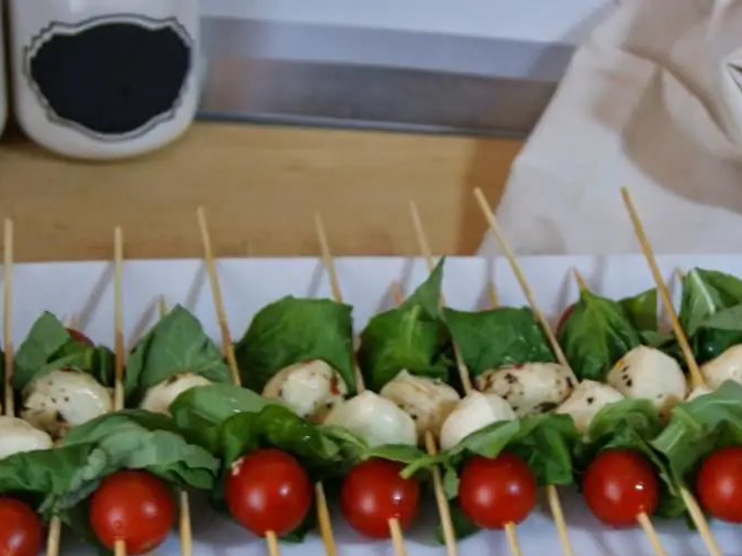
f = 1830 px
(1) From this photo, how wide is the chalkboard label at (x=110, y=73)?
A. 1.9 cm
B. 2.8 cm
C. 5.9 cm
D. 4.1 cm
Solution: C
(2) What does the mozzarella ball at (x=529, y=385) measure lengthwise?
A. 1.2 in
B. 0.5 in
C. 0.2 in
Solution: A
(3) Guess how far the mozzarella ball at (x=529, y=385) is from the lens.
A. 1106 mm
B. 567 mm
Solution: B
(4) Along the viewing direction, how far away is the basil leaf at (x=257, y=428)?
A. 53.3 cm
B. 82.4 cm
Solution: A
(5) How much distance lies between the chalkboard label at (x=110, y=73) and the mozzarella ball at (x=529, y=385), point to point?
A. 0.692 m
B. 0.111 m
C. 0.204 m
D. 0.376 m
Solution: C
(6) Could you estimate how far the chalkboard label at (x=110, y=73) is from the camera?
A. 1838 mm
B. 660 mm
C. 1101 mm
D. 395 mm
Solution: B
